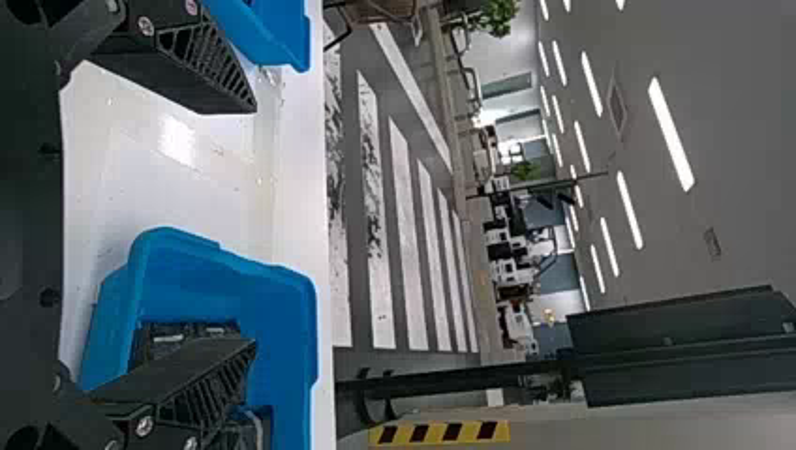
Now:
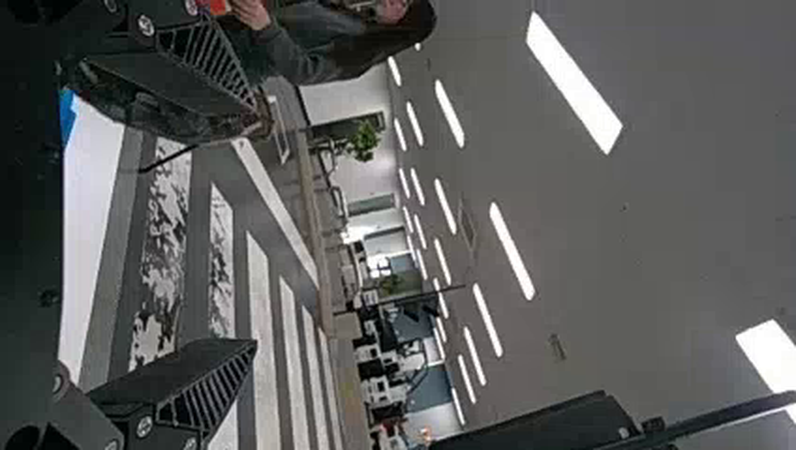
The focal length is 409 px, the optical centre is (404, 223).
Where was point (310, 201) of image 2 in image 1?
[444, 84]
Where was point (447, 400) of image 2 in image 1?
[574, 287]
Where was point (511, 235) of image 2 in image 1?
[672, 116]
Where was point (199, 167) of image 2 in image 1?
[347, 55]
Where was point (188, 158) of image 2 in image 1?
[337, 48]
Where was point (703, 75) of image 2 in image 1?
out of view
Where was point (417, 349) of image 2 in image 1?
[547, 236]
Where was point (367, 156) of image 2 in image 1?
[503, 30]
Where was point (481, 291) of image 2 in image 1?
[625, 179]
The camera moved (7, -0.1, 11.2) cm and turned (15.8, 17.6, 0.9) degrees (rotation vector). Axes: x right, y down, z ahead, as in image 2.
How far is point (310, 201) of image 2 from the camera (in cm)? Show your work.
Same point in image 1: (444, 84)
Lens distortion: small
With the camera's turn undone = (444, 84) rotated by (-15.8, -17.6, -0.9) degrees = (316, 202)
Shift in x = 316 − 310 = 6 px, too small to triangulate
Depth ≈ 770.3 cm
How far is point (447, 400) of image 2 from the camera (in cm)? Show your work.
Same point in image 1: (574, 287)
Lens distortion: small
With the camera's turn undone = (574, 287) rotated by (-15.8, -17.6, -0.9) degrees = (449, 400)
Shift in x = 449 − 447 = 2 px, too small to triangulate
Depth ≈ 965.9 cm
